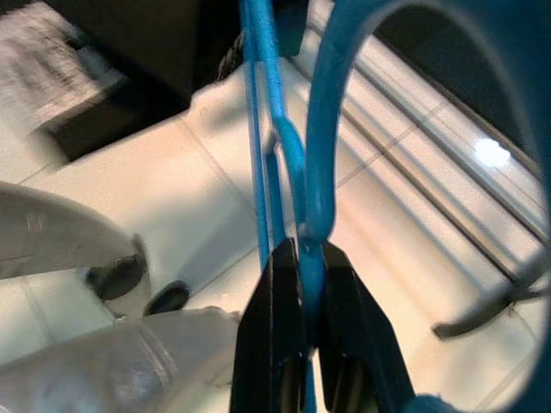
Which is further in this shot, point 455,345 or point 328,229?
point 455,345

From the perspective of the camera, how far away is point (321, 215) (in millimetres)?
78

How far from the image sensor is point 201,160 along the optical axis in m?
0.799

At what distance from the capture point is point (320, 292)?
8.0 centimetres

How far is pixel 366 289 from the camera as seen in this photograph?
0.260 ft

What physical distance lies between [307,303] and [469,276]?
28.34 inches

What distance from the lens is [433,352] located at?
0.650m

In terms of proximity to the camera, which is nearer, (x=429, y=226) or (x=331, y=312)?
(x=331, y=312)

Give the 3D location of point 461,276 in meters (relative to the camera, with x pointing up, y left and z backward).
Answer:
(-0.144, -0.370, -0.682)

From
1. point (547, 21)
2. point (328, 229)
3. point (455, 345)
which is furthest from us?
point (455, 345)

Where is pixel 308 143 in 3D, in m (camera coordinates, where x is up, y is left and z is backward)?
(0.012, -0.007, -0.071)

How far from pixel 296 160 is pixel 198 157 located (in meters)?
0.735

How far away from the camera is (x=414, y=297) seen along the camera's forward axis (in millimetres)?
681

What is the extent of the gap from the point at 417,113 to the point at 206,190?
515mm

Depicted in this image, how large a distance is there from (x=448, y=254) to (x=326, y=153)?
0.721 meters

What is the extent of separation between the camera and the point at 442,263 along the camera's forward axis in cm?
69.4

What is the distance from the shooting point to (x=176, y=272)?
708 mm

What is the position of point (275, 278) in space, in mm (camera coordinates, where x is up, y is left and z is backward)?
(-17, 0, -79)

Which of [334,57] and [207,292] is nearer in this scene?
[334,57]

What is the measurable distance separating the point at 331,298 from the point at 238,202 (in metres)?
0.698

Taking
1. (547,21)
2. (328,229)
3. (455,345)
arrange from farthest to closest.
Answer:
(455,345) > (328,229) > (547,21)

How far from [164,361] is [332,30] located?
0.780 ft

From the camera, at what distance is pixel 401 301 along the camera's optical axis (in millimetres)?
680
